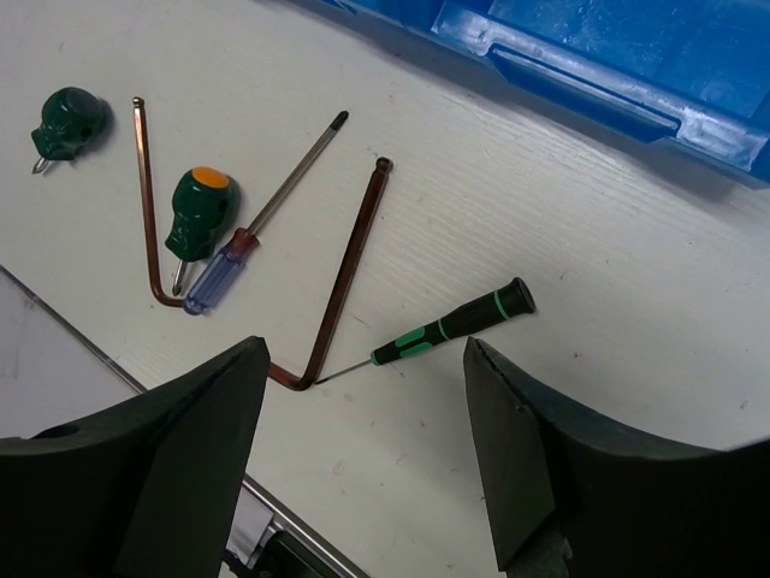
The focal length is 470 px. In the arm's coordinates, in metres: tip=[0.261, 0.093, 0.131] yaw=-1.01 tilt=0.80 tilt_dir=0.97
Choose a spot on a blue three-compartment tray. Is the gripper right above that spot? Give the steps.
Blue three-compartment tray: at (626, 84)
Going straight down, the gripper lands at: (458, 293)
Offset right in the picture ≈ 0.073 m
Offset up in the picture ≈ 0.090 m
Picture right, in the arm's axes = (cos(yaw), sin(yaw)) = (cos(-1.01), sin(-1.01)) = (0.532, -0.847)
Picture up, in the arm's axes = (-sin(yaw), cos(yaw)) = (0.847, 0.532)
Move = offset right * picture right + offset up * picture up = 0.073 * (0.532, -0.847) + 0.090 * (0.847, 0.532) = (0.115, -0.014) m
New position = tip + move = (0.261, 0.093) + (0.115, -0.014) = (0.376, 0.079) m
Length of the move = sqrt(0.115^2 + (-0.014)^2) = 0.116 m
Lined up (within 0.02 m)? 0.116 >= 0.02, so no
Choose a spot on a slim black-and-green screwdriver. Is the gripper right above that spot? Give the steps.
Slim black-and-green screwdriver: at (463, 318)
Going straight down, the gripper lands at: (458, 293)
Offset right in the picture ≈ 0.006 m
Offset up in the picture ≈ -0.011 m
Picture right, in the arm's axes = (cos(yaw), sin(yaw)) = (cos(-1.01), sin(-1.01)) = (0.532, -0.847)
Picture up, in the arm's axes = (-sin(yaw), cos(yaw)) = (0.847, 0.532)
Move = offset right * picture right + offset up * picture up = 0.006 * (0.532, -0.847) + (-0.011) * (0.847, 0.532) = (-0.006, -0.011) m
New position = tip + move = (0.261, 0.093) + (-0.006, -0.011) = (0.255, 0.082) m
Length of the move = sqrt((-0.006)^2 + (-0.011)^2) = 0.013 m
Lined up (within 0.02 m)? 0.013 < 0.02, so yes
